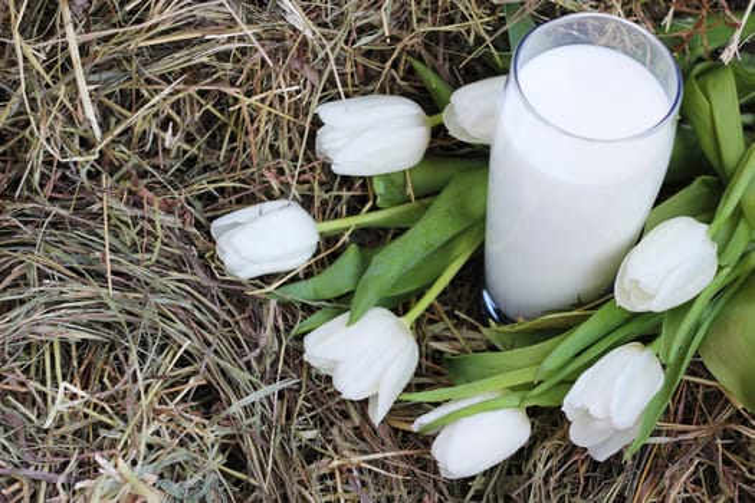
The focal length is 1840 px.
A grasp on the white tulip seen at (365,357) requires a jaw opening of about 4 centimeters.
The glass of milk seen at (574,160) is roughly 7 centimeters across.
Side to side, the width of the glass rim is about 7 centimeters.
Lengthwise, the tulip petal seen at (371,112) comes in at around 5 centimeters.
